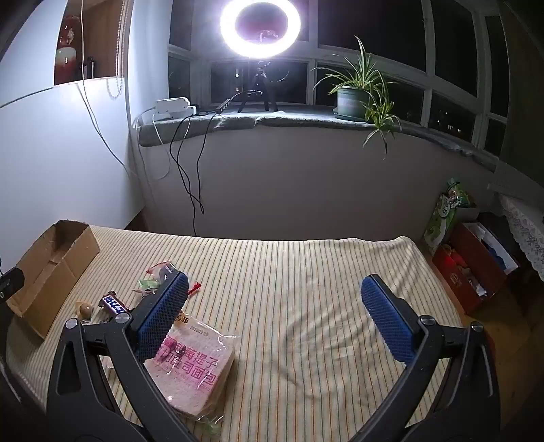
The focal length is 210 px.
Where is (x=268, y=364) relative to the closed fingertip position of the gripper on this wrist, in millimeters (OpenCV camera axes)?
(-7, 132, 61)

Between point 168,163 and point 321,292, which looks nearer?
point 321,292

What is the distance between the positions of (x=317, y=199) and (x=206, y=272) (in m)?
0.452

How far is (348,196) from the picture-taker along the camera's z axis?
25.86 inches

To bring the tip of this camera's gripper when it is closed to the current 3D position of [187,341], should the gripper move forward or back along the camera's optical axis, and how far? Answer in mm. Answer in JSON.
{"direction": "forward", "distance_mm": 44}

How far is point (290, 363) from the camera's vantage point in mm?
192

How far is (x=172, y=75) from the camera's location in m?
0.859

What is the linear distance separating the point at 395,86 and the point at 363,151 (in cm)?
100.4

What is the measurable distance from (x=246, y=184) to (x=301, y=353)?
529 millimetres

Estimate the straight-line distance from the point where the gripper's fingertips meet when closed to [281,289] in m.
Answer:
0.175

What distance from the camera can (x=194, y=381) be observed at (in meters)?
0.135

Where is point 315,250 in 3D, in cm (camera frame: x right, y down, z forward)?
(7.2, 6.4, 35.8)

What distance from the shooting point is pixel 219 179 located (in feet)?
2.116

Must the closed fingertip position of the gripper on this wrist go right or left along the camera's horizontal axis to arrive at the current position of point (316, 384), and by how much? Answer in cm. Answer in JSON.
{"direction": "right", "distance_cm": 4.5}

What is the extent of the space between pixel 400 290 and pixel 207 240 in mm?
350

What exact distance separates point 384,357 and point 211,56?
5.044 feet

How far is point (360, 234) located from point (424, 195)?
301 millimetres

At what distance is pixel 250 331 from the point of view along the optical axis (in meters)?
0.229

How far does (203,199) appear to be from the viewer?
26.97 inches

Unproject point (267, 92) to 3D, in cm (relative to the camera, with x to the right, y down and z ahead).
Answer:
(-2.2, -40.4, 61.2)

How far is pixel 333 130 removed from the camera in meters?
0.561

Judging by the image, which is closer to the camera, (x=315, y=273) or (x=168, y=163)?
(x=315, y=273)

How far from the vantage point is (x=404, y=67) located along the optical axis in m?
0.942

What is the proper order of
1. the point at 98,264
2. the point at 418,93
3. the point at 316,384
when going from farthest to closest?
the point at 418,93 > the point at 98,264 > the point at 316,384

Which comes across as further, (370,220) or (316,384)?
(370,220)

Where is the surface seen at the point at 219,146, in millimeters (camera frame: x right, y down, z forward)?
(-165, -204, 594)

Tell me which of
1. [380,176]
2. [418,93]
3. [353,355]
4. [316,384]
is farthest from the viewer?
[418,93]
